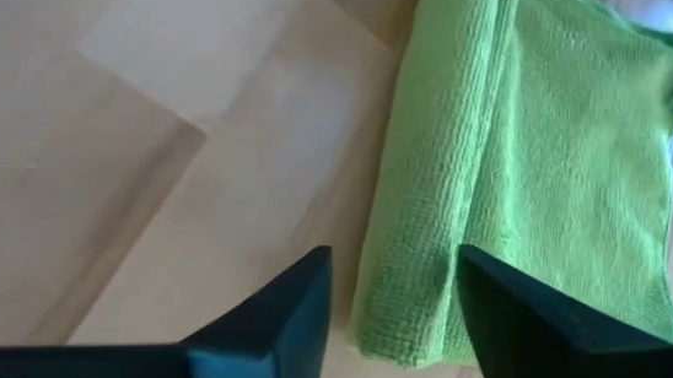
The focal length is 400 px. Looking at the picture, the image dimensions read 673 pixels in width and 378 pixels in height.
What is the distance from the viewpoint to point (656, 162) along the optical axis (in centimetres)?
19.7

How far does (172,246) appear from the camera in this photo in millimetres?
127

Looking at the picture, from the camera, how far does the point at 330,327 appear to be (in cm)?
14.2

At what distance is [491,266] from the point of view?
8.7 cm

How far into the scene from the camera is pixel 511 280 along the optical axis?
80mm

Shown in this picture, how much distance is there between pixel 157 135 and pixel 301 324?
0.09m

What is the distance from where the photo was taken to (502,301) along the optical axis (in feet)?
0.25

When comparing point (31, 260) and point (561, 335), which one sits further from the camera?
point (31, 260)

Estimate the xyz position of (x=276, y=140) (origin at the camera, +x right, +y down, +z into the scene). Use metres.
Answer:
(-0.021, -0.017, 0.144)

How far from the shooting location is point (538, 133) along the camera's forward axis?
17.7 centimetres

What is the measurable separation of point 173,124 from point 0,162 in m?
0.05

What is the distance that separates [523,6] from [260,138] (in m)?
0.14

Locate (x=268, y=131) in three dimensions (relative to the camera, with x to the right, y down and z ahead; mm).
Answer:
(-24, -20, 143)

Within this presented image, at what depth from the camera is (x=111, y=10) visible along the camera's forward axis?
0.423ft

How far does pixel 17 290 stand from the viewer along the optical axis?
11.1 centimetres

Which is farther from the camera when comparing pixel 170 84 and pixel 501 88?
pixel 501 88

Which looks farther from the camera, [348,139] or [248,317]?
[348,139]

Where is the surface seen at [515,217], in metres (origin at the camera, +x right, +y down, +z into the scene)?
(0.075, 0.012, 0.162)

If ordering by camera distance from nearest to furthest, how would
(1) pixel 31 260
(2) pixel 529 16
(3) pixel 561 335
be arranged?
(3) pixel 561 335
(1) pixel 31 260
(2) pixel 529 16

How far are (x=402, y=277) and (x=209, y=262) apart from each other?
0.202 ft

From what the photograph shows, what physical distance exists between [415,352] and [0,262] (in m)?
0.12

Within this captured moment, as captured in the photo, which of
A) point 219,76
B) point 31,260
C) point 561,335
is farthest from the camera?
point 219,76
